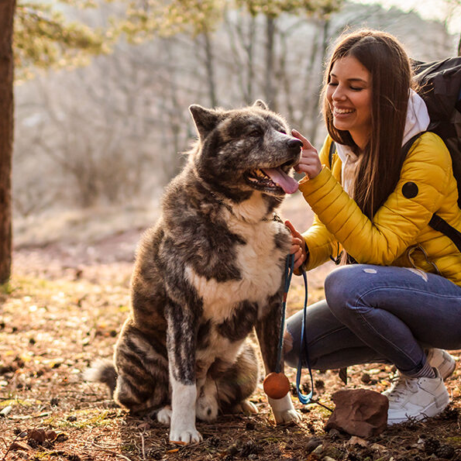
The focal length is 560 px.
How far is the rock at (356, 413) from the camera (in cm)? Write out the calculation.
Edge pixels: (324, 425), (386, 425)
True size ≈ 34.5 cm
Size in pixels = 386 − 324 = 62 px
Depth = focal length × true size ÷ size in pixels = 560 × 34.5 ÷ 62 = 311.6 cm
